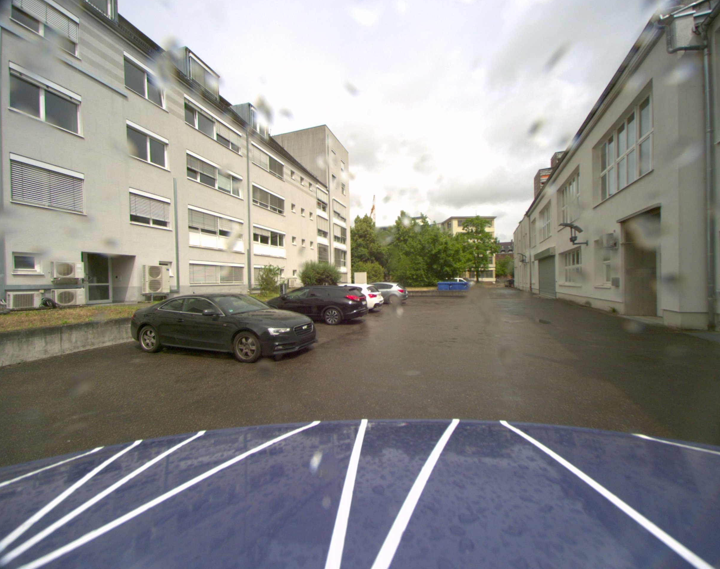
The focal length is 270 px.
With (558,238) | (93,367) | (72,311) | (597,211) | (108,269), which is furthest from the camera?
(558,238)

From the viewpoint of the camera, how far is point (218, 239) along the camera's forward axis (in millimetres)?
17213

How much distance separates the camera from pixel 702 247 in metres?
6.72

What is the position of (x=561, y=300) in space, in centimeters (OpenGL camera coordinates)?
(1219, -100, -1611)

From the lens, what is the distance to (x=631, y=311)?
9611 mm

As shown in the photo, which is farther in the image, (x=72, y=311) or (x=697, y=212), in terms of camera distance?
(x=72, y=311)

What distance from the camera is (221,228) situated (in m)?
17.4

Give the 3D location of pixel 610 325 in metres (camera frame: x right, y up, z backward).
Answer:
(7.65, -1.26, -8.11)

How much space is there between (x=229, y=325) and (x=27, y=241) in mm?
9791

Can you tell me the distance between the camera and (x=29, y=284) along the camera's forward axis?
374 inches

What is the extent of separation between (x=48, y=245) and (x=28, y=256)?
0.67 meters

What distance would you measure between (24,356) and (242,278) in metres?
13.7

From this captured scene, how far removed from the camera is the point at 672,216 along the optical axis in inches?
281

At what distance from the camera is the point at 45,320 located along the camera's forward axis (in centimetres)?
785

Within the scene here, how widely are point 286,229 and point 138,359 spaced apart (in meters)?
18.9

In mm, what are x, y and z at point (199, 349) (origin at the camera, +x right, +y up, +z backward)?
(-3296, -1340, -5629)

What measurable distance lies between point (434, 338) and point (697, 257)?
7.01m

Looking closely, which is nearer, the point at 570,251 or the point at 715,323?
the point at 715,323

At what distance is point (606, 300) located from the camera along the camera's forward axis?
1121 centimetres

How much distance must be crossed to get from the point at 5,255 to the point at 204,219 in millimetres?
7952

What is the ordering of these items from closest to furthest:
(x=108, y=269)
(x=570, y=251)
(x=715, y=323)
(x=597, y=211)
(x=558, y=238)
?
(x=715, y=323) → (x=597, y=211) → (x=108, y=269) → (x=570, y=251) → (x=558, y=238)

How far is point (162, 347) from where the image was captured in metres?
5.99

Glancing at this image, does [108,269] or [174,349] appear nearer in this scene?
[174,349]
